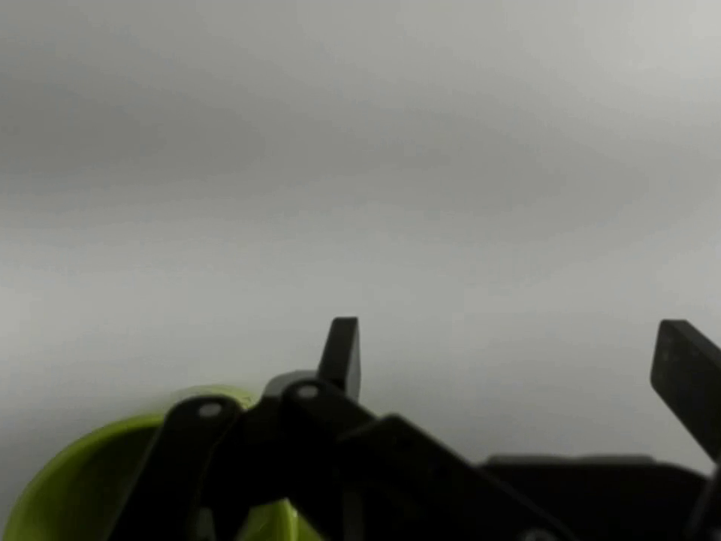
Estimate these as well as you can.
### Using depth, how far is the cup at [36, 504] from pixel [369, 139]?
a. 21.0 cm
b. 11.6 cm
a

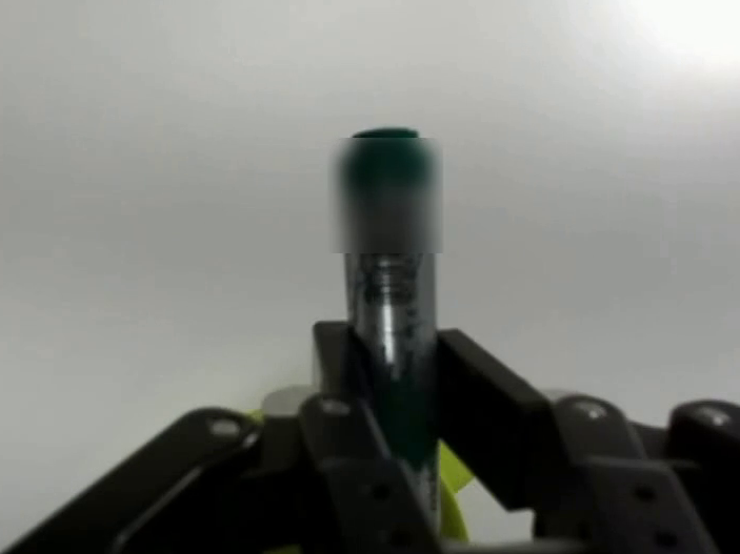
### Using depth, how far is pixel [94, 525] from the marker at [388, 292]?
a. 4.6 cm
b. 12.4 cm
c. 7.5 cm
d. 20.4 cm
c

